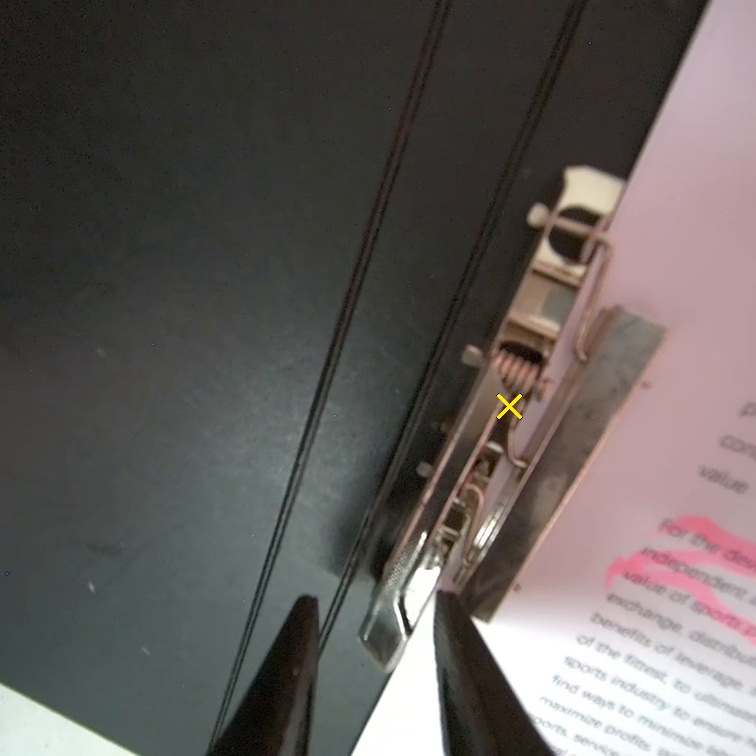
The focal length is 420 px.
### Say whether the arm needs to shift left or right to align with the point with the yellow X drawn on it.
Right

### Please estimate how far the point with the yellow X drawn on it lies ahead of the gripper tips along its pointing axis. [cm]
Approx. 1.1cm

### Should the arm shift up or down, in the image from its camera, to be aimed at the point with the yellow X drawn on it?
Up

